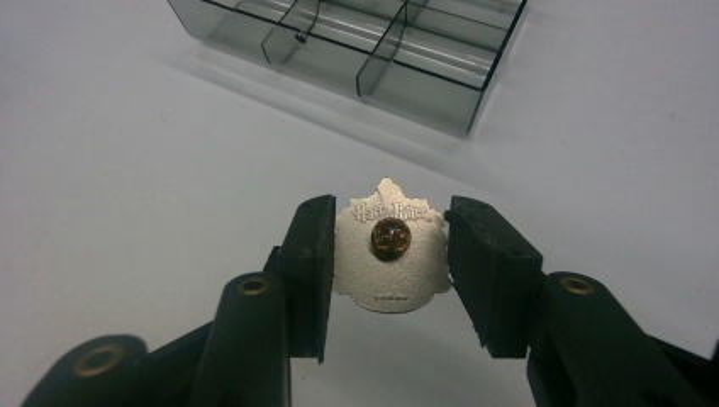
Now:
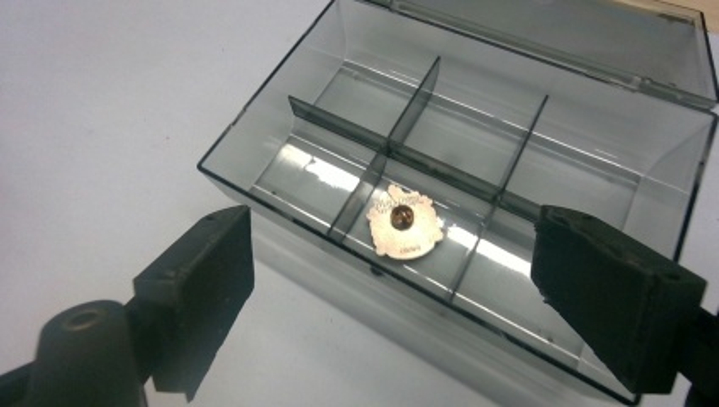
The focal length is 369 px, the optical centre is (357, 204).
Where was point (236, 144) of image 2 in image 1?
out of view
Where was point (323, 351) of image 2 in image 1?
[267, 138]
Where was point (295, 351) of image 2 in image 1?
[245, 140]
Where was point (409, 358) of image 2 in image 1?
[337, 136]
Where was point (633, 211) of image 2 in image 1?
[518, 30]
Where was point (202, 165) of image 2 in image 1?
out of view
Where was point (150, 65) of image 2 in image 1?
out of view
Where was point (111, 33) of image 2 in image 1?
out of view
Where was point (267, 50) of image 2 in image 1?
out of view
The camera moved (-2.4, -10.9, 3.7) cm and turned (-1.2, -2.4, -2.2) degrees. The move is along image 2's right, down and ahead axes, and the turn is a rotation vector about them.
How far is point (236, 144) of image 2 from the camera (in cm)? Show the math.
In image 1: out of view, so can't triangulate
Depth by eye ~ 17.4 cm
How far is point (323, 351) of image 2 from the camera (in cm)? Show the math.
In image 1: (267, 138)
Lens distortion: small
Corrected for the turn = (267, 138) rotated by (1.2, 2.4, 2.2) degrees = (286, 128)
Parallax in y = 128 - 351 = -223 px
Pixels from centre = 128 - 204 = -76 px
Depth = (focal length * move down - pixels from centre * move ahead) / parallax = (369 * (-10.9) - (-76) * 3.7) / (-223) = (-4022.1 - (-281.2)) / (-223) = -3740.9 / (-223) = 16.8 cm
